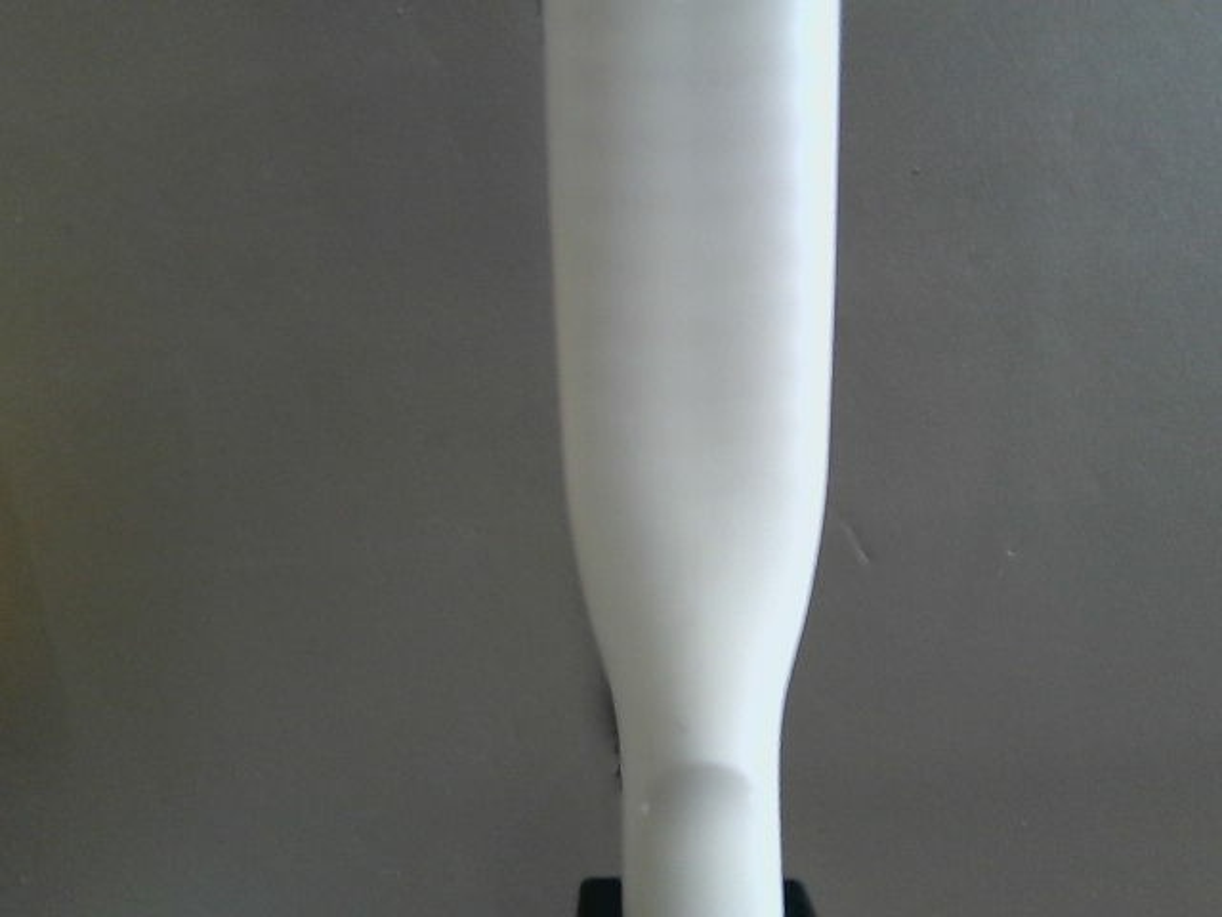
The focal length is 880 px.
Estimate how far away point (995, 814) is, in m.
0.29
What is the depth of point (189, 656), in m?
0.30
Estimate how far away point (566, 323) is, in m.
0.12
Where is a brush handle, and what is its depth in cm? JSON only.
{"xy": [690, 106], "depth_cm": 10.8}
